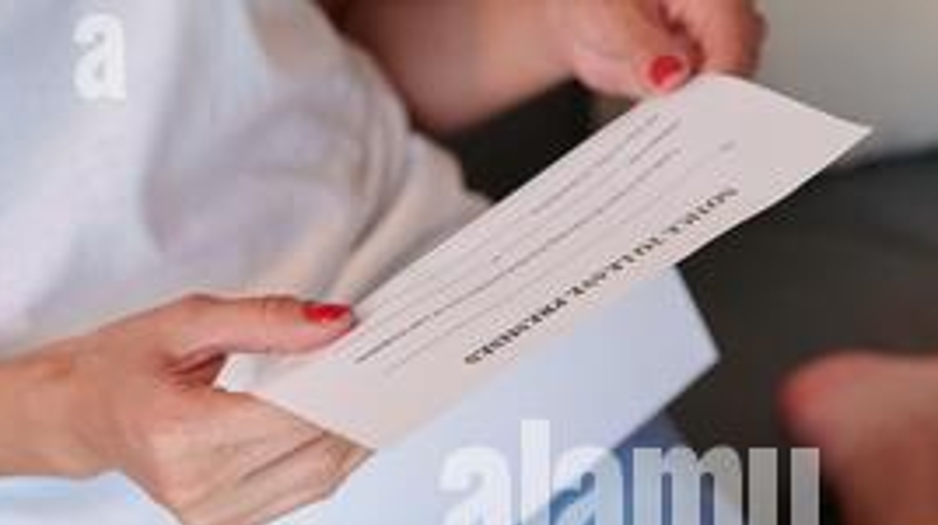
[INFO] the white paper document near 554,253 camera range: 0.98 m
